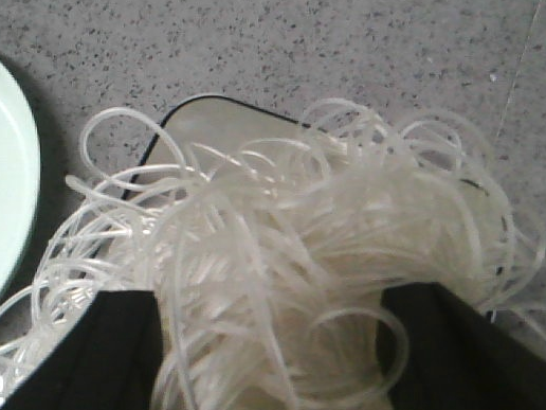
- How much greater is the camera distance to the surface at <105, 135> than to the surface at <60, 306>, in inches? Reply in plain English.
- It's 2.4 inches farther away.
- Looking at this photo, what's the depth of the surface at <384, 337>, in inches? Reply in plain English.
- That's 4.0 inches.
- how far apart the surface at <5, 224> and the surface at <234, 199>
Use inches. Reply in plain English.
- Roughly 4.9 inches in a straight line.
- Could you check which is nearer to the camera, the surface at <247, 224> or the surface at <5, 224>? Reply in plain English.
- The surface at <247, 224> is the nearer one.
